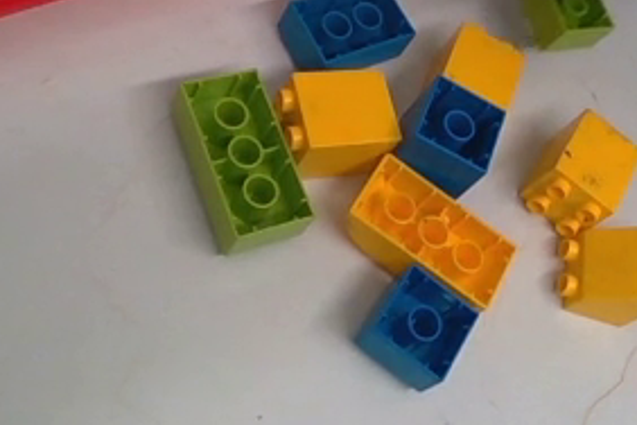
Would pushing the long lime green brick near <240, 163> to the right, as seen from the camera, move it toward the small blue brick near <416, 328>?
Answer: yes
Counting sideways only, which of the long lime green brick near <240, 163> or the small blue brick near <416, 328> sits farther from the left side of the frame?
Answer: the small blue brick
